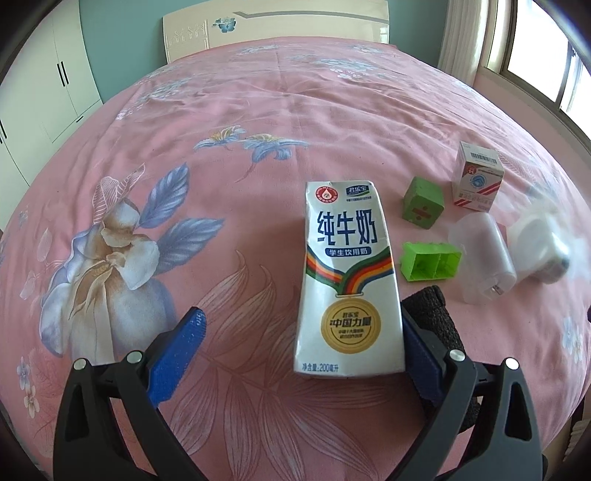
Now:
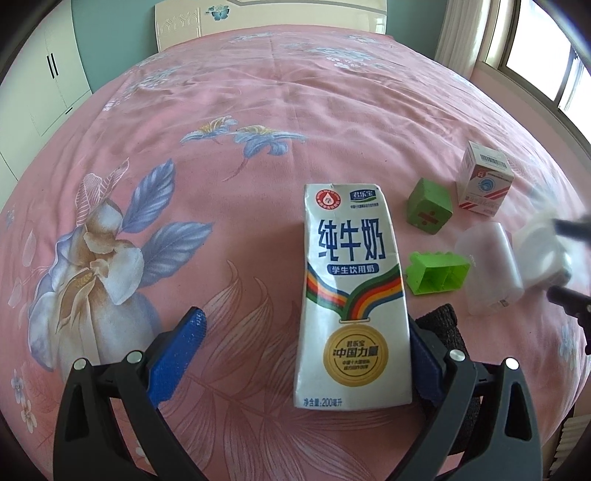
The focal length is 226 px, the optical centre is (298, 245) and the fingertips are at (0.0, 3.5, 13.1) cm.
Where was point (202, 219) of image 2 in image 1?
[214, 216]
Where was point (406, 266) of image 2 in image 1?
[399, 255]
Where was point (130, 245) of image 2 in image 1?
[146, 238]
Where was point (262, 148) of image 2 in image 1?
[269, 153]
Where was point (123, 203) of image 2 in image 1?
[140, 202]
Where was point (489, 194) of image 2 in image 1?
[482, 190]
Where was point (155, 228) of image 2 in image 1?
[170, 224]
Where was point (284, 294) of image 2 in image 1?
[286, 280]
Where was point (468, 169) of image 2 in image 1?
[460, 167]
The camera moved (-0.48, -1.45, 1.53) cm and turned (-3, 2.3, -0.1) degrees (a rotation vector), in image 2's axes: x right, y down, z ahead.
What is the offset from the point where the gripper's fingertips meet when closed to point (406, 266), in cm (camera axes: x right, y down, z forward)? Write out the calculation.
Same point in image 1: (399, 255)
Lens distortion: small
With the camera's turn undone = (399, 255) rotated by (3, -2.3, 0.1) degrees = (388, 243)
Shift in y = 243 - 266 = -23 px
Pixels from centre = 243 - 245 = -2 px
Depth = (focal length * move down - pixels from centre * move ahead) / shift = (226 * (-1.45) - (-2) * 1.53) / (-23) = (-327.7 - (-3.06)) / (-23) = -324.64 / (-23) = 14.1 cm
Right of the camera: about 7.4 cm
Down from the camera: about 1.4 cm
Offset = (right, down, depth) - fingertips = (7.4, 1.4, 14.1) - (0.0, 3.5, 13.1) = (7.4, -2.1, 1.0) cm
Would the fingertips close on that exact spot? no
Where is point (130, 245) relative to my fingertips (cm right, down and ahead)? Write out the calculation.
Same point in image 1: (146, 238)
Lens distortion: large, but it mostly cancels out here
With the camera's turn undone = (146, 238) rotated by (3, -2.3, 0.1) degrees = (132, 225)
Shift in y = 225 - 245 = -20 px
Pixels from centre = 225 - 245 = -20 px
Depth = (focal length * move down - pixels from centre * move ahead) / shift = (226 * (-1.45) - (-20) * 1.53) / (-20) = (-327.7 - (-30.6)) / (-20) = -297.1 / (-20) = 14.9 cm
Right of the camera: about -13.8 cm
Down from the camera: about -0.1 cm
Offset = (right, down, depth) - fingertips = (-13.8, -0.1, 14.9) - (0.0, 3.5, 13.1) = (-13.8, -3.6, 1.8) cm
Would the fingertips close on that exact spot? no
